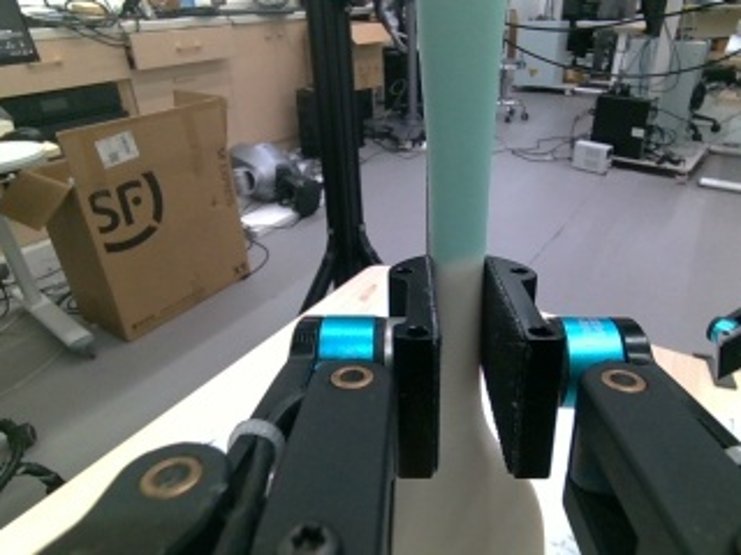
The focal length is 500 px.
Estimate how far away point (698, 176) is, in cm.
302.3
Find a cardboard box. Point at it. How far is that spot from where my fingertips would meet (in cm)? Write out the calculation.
Where the fingertips would meet: at (452, 310), depth ≈ 11.4 cm
Cardboard box: at (151, 218), depth ≈ 155.2 cm
Ahead = object depth − fingertip depth = 155.2 − 11.4 = 143.8 cm
Right of the fingertips ≈ -81.1 cm
Down from the fingertips ≈ -19.1 cm
Straight-line distance = √(ahead² + right² + down²) = √(143.8² + (-81.1)² + (-19.1)²) = 166.2 cm
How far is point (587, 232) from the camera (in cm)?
234.9
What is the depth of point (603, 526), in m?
0.067
